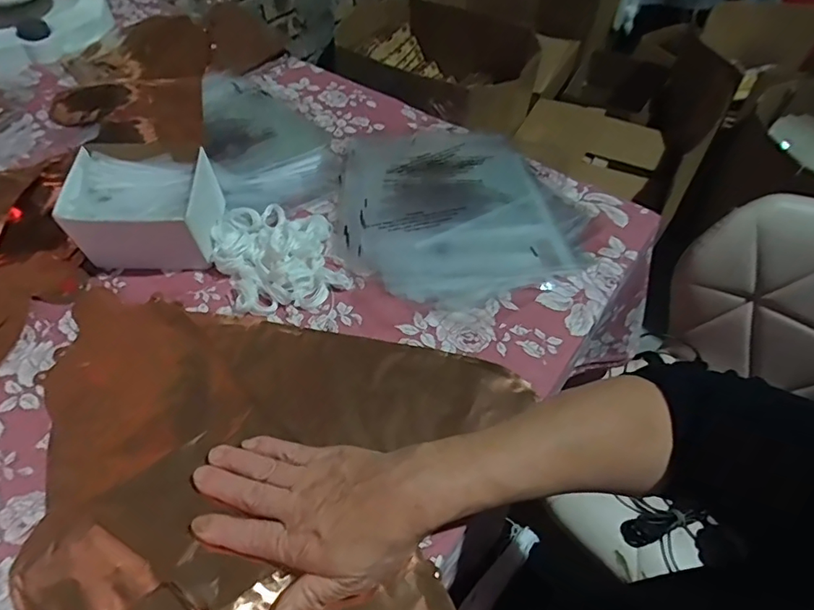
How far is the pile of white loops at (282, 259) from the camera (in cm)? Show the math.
Endpoints: (217, 270), (344, 271)
Real size ≈ 12.6 cm
Size in pixels = √((344 - 217)² + (271 - 270)²) = 127 px
Focal length ≈ 510 px
Distance from the camera = focal length · real size / size in pixels = 510 · 12.6 / 127 = 50.6 cm
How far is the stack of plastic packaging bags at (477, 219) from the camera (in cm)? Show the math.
Endpoints: (336, 219), (587, 219)
Real size ≈ 28.4 cm
Size in pixels = 587 - 336 = 251 px
Distance from the camera = focal length · real size / size in pixels = 510 · 28.4 / 251 = 57.7 cm
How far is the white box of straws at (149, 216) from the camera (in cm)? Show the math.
Endpoints: (54, 208), (225, 208)
Real size ≈ 16.8 cm
Size in pixels = 225 - 54 = 171 px
Distance from the camera = focal length · real size / size in pixels = 510 · 16.8 / 171 = 50.1 cm
